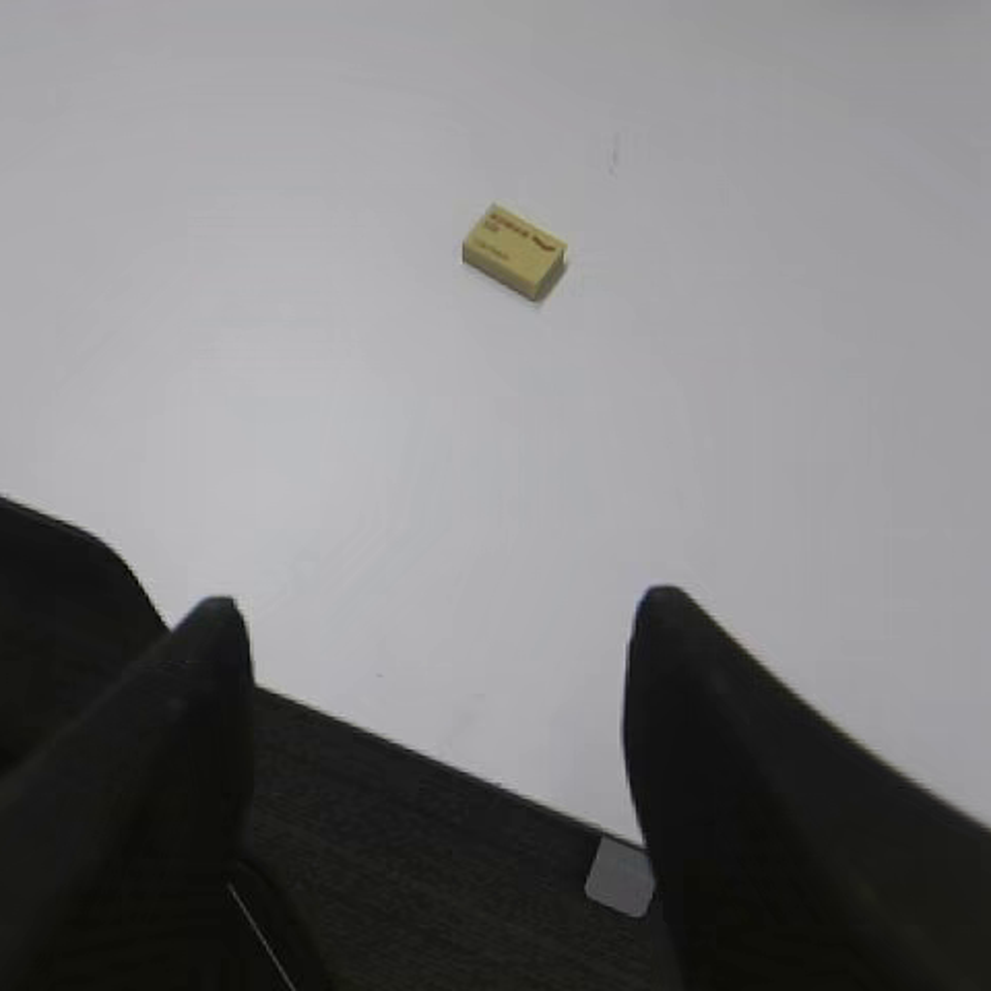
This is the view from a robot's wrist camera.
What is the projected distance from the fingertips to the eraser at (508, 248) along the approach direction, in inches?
About 10.2 in along the axis.

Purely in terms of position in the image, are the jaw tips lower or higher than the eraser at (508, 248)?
The jaw tips are lower in the image.

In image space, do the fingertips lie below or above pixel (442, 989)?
In the image, the fingertips are above pixel (442, 989).

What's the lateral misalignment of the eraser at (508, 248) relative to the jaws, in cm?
About 2.7 cm right, I think.

